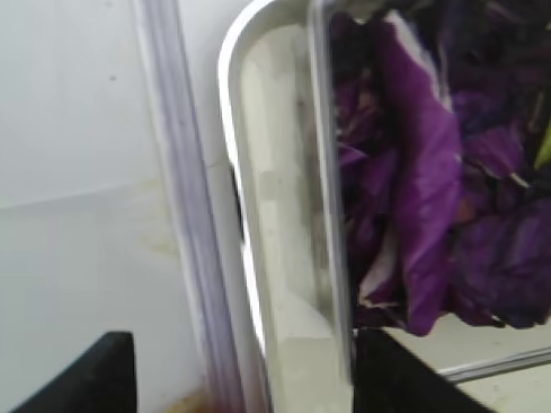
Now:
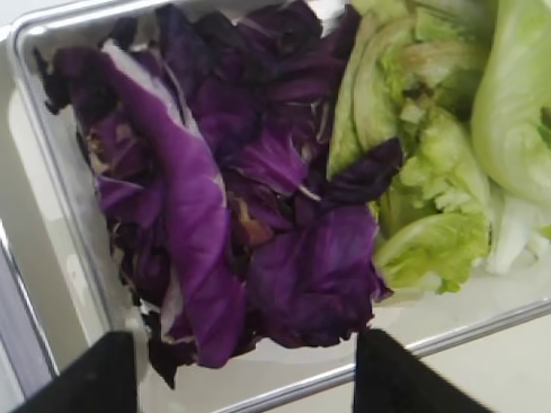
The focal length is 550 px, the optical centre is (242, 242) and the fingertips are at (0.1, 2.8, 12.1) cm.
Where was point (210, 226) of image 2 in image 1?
[442, 201]
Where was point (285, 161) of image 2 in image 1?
[505, 146]
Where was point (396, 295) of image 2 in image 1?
out of view
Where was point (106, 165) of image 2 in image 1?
[340, 130]
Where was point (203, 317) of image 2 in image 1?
[418, 286]
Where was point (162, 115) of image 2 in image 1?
[425, 89]
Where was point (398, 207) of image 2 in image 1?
out of view
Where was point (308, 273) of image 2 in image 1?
[507, 256]
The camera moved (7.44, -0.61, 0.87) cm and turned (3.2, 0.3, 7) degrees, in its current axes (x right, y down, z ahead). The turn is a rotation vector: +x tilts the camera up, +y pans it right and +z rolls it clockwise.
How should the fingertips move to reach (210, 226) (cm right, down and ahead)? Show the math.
Same point in image 1: (442, 201)
Lens distortion: small
Corrected for the turn = (442, 201) rotated by (-3.2, -0.3, -7) degrees = (433, 208)
Disparity in x = 433 - 210 = 223 px
Pixels from centre = 433 - 242 = 191 px
Depth = (focal length * move right - pixels from centre * move ahead) / disparity = (550 * 7.44 - 191 * 0.87) / 223 = (4092 - 166.17) / 223 = 3925.83 / 223 = 17.6 cm
Right of the camera = (x - centre x) * depth / focal length = (210 - 242) * 17.6 / 550 = -1.0 cm
Down from the camera = (y - centre y) * depth / focal length = (226 - 242) * 17.6 / 550 = -0.5 cm
From the fingertips = (right, down, depth) - fingertips = (-1.0, -0.5, 17.6) - (0.1, 2.8, 12.1) = (-1.1, -3.3, 5.5) cm
Between the fingers? no
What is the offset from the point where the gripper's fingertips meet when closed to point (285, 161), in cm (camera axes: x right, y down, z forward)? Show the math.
Same point in image 1: (505, 146)
Lens distortion: small
Corrected for the turn = (505, 146) rotated by (-3.2, -0.3, -7) degrees = (487, 147)
Disparity in x = 487 - 285 = 202 px
Pixels from centre = 487 - 242 = 245 px
Depth = (focal length * move right - pixels from centre * move ahead) / disparity = (550 * 7.44 - 245 * 0.87) / 202 = (4092 - 213.15) / 202 = 3878.85 / 202 = 19.2 cm
Right of the camera = (x - centre x) * depth / focal length = (285 - 242) * 19.2 / 550 = 1.5 cm
Down from the camera = (y - centre y) * depth / focal length = (161 - 242) * 19.2 / 550 = -2.8 cm
From the fingertips = (right, down, depth) - fingertips = (1.5, -2.8, 19.2) - (0.1, 2.8, 12.1) = (1.4, -5.6, 7.1) cm
Between the fingers? no
